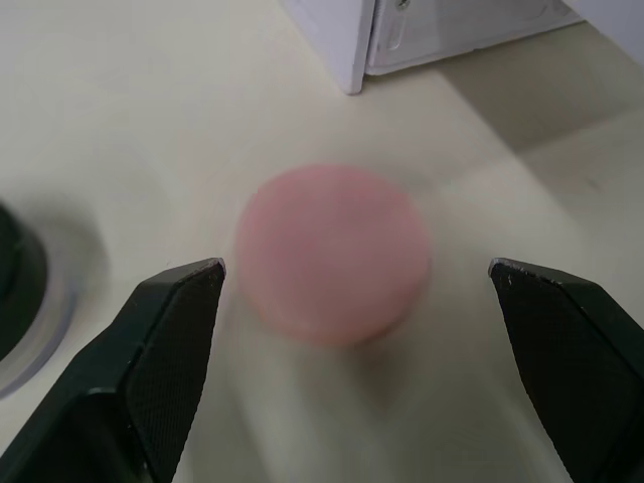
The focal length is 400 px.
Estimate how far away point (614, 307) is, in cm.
6.8
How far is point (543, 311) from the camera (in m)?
0.08
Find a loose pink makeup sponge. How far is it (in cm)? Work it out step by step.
Location: (331, 254)
Edges: (235, 251), (429, 259)
Apparent span = sqrt((429 - 235)**2 + (259 - 251)**2) = 194 px
True span ~ 5.3 cm
Distance = focal length * true span / apparent span = 400 * 5.3 / 194 = 10.9 cm
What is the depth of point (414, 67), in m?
0.16
